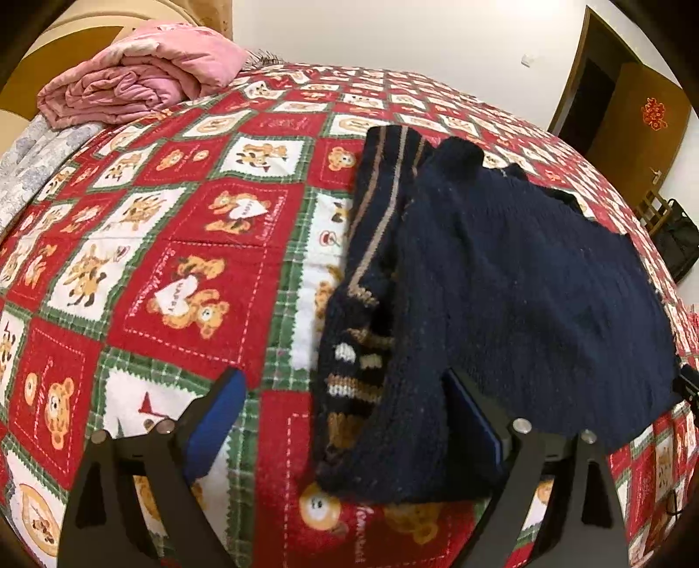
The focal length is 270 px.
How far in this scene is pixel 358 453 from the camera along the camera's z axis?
82 mm

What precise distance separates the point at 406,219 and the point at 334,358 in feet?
0.301

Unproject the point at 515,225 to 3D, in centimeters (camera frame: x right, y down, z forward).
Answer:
(13.9, -5.8, 17.5)

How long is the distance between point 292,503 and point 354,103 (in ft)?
1.690

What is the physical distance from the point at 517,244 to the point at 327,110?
0.319m

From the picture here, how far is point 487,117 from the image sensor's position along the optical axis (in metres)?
0.551

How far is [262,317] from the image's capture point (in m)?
0.128

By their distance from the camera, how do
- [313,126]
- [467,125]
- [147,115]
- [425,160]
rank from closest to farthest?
1. [425,160]
2. [313,126]
3. [147,115]
4. [467,125]

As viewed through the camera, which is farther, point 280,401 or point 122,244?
point 122,244

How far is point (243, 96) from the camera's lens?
0.348 m

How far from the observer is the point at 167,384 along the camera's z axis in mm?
99

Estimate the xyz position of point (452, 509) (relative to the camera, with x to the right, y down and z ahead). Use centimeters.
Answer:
(4.9, 9.3, 8.3)

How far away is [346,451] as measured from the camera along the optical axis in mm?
88

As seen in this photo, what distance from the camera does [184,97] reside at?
1.182 feet

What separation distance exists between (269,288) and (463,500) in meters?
0.144

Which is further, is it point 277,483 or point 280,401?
point 280,401

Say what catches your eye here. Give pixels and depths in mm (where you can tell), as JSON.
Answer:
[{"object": "brown door", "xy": [647, 114]}, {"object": "grey patterned cloth", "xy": [31, 175]}, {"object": "bed", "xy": [184, 245], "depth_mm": 150}, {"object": "dark navy knitted sweater", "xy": [516, 280], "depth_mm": 143}, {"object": "folded pink quilt", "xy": [140, 74]}]

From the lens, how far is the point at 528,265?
0.153 m
